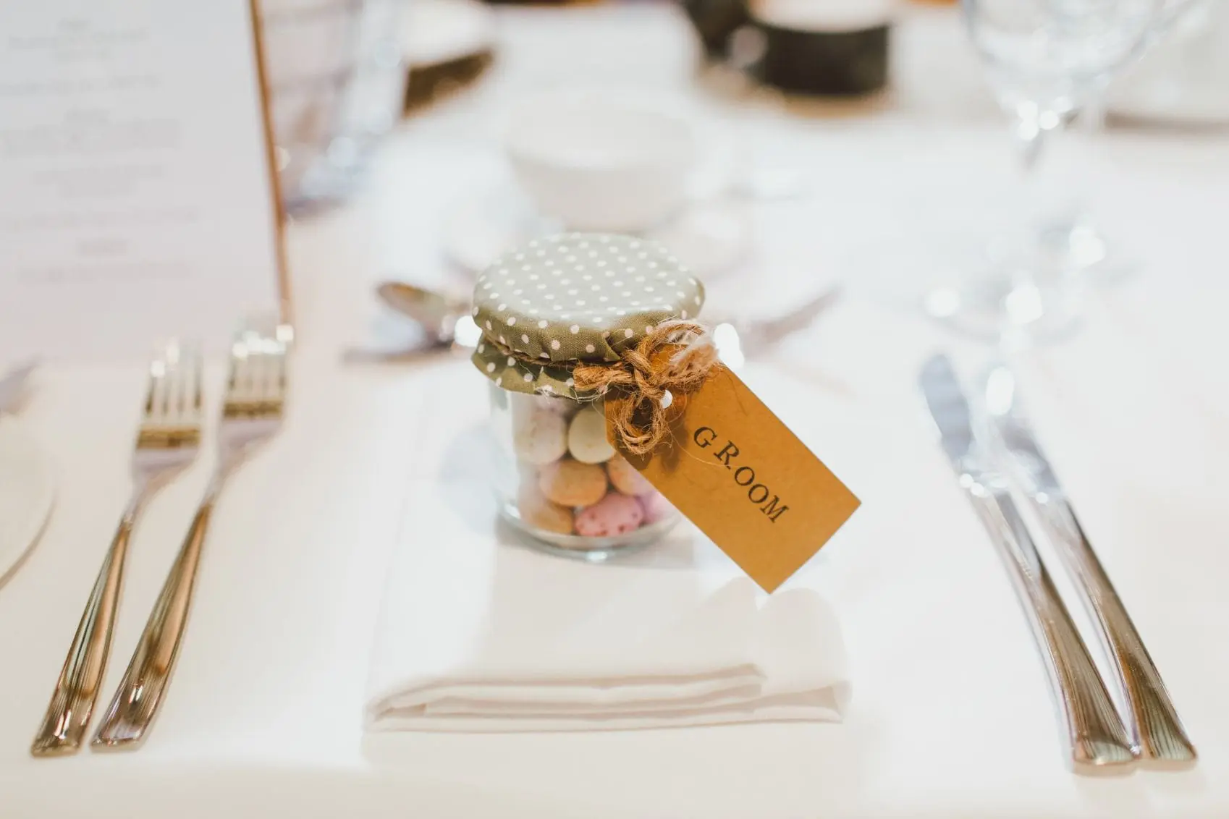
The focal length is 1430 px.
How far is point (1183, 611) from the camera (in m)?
0.43
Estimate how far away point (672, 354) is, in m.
0.40
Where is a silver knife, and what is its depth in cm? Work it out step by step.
Position in the image: (1029, 583)
Endpoints: (929, 362), (1110, 767)
Apparent size = sqrt((1110 - 929)^2 + (767 - 362)^2) = 444 px
Physical size: about 13.4 cm
Distance = focal length * physical size / apparent size = 1430 * 13.4 / 444 = 43.2 cm
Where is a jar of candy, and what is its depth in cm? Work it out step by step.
Position in the image: (545, 396)
Endpoints: (567, 553), (577, 234)
Apparent size = sqrt((577 - 567)^2 + (553 - 234)^2) = 319 px
Physical size: about 9.4 cm
Distance = focal length * physical size / apparent size = 1430 * 9.4 / 319 = 42.1 cm
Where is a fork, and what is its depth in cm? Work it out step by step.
Position in the image: (176, 591)
Endpoints: (117, 746), (276, 329)
Apparent size = sqrt((276 - 117)^2 + (746 - 329)^2) = 446 px
Physical size: about 14.2 cm
Distance = focal length * physical size / apparent size = 1430 * 14.2 / 446 = 45.5 cm
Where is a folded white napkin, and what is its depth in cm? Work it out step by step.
Position in the image: (585, 634)
Endpoints: (382, 612), (843, 663)
Apparent size = sqrt((843 - 382)^2 + (663 - 612)^2) = 464 px
Physical size: about 13.1 cm
Distance = focal length * physical size / apparent size = 1430 * 13.1 / 464 = 40.4 cm
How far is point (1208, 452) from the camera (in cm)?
50.4
